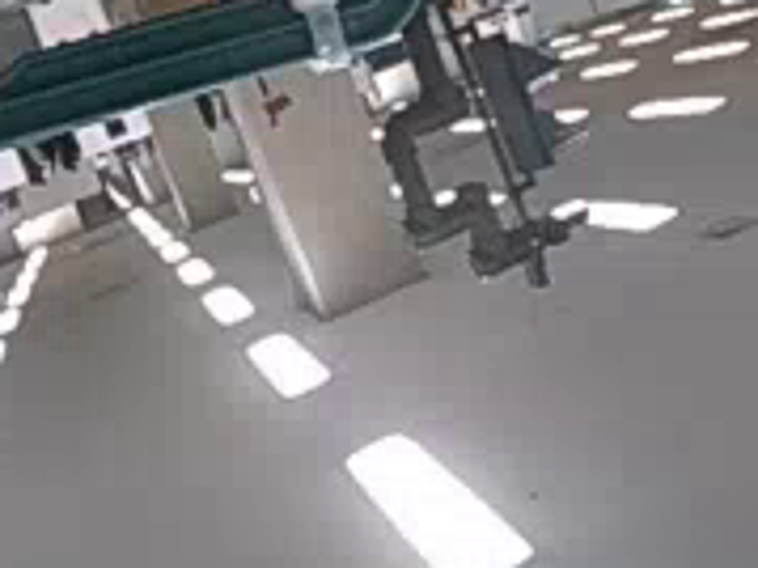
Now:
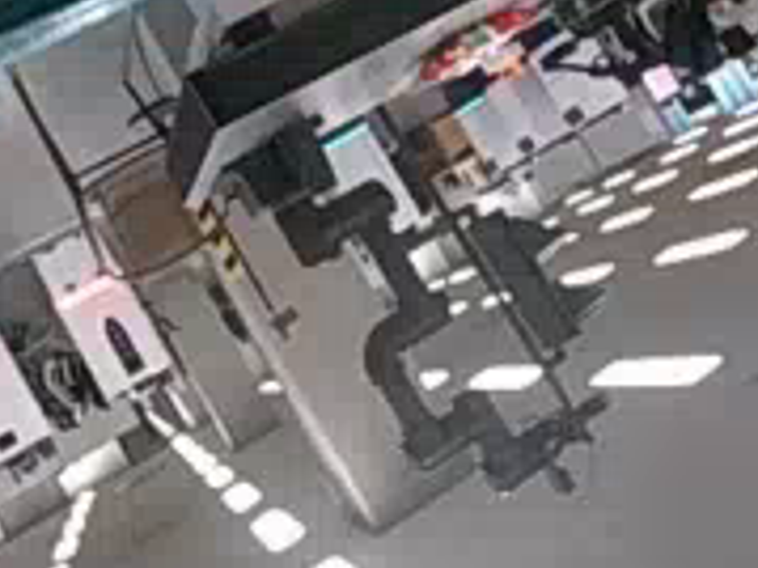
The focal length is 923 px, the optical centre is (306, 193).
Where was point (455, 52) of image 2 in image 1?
out of view
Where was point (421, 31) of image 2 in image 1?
out of view
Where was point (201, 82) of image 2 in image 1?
out of view
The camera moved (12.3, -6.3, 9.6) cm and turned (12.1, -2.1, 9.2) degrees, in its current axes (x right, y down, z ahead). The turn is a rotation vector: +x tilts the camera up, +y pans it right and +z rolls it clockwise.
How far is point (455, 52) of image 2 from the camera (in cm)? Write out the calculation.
Same point in image 1: out of view, so can't triangulate
Estimated depth ≈ 174.1 cm
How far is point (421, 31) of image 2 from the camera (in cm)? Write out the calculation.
Same point in image 1: out of view, so can't triangulate
Estimated depth ≈ 156.9 cm
